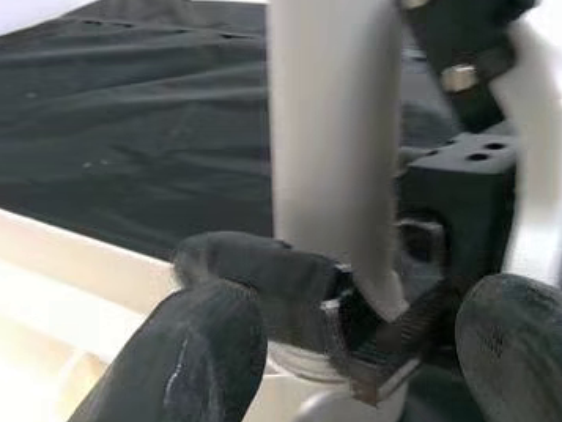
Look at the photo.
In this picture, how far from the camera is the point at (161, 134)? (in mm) 439 mm
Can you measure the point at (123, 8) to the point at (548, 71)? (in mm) 759 mm
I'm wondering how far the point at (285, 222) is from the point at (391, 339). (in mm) 57 mm
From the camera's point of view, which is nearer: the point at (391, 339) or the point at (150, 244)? The point at (391, 339)
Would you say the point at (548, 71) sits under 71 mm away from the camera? No
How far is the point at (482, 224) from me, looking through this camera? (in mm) 142 mm
